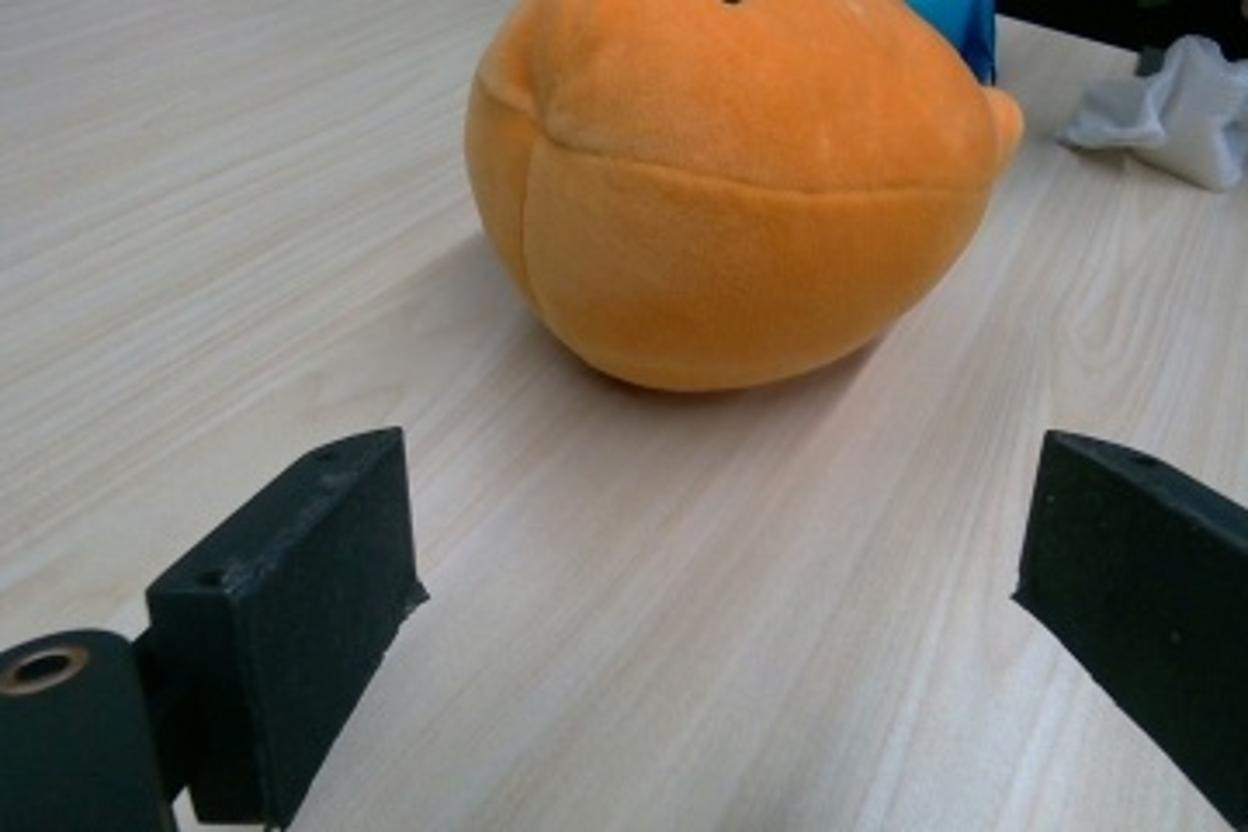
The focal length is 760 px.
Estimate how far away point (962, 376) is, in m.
0.23
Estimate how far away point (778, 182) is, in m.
0.15
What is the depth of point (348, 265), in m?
0.25
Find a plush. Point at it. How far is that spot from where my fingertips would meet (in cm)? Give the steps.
Where the fingertips would meet: at (715, 466), depth ~ 11.4 cm
Plush: at (733, 192), depth ~ 14.9 cm
Forward = object depth - fingertip depth = 14.9 - 11.4 = 3.5 cm
Right of the fingertips ~ 0.7 cm
Down from the fingertips ~ -5.2 cm
Distance = sqrt(forward**2 + right**2 + down**2) = sqrt(3.5**2 + 0.7**2 + (-5.2)**2) = 6.3 cm
